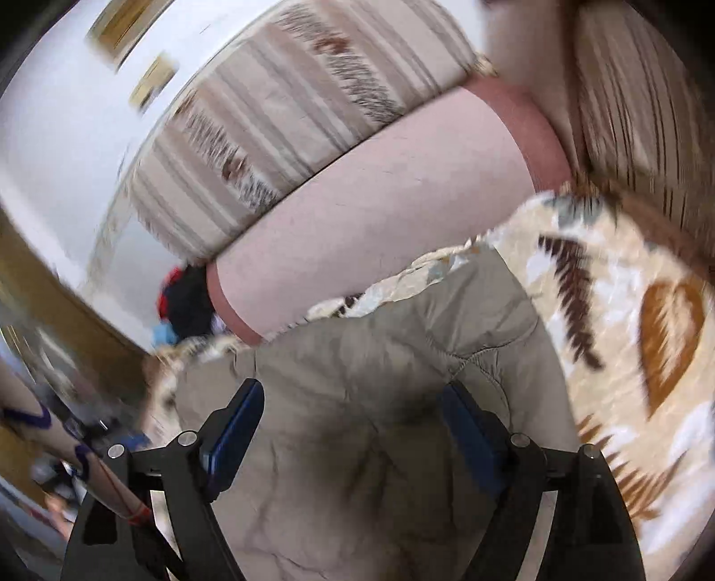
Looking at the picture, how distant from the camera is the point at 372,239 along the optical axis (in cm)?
44.1

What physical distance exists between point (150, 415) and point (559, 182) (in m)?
1.214

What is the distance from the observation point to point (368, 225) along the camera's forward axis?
431mm

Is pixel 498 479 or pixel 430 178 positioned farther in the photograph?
pixel 430 178

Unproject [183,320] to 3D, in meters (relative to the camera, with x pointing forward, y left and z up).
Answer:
(0.712, 0.526, -0.085)

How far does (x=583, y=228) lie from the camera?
272 mm

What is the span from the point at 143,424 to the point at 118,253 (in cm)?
66.7

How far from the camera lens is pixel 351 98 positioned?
1.249 feet

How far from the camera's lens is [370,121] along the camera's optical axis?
1.331 feet

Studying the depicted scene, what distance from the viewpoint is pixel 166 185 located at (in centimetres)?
44.5

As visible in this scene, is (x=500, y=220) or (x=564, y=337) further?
(x=500, y=220)

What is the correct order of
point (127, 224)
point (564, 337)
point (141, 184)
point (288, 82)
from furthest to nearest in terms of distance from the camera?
point (127, 224) → point (141, 184) → point (288, 82) → point (564, 337)

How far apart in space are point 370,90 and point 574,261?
0.397 metres

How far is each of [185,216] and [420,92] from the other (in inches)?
20.16

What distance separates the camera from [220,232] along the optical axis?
508 mm

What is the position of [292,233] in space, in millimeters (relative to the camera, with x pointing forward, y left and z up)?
(471, 115, 101)

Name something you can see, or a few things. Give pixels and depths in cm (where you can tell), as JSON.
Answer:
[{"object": "bolster", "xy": [380, 214], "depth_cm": 42.0}, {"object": "jacket", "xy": [380, 380]}, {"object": "blanket", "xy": [626, 335]}, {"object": "striped cushion", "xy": [290, 119], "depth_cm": 39.9}]

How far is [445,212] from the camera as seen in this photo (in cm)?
40.2
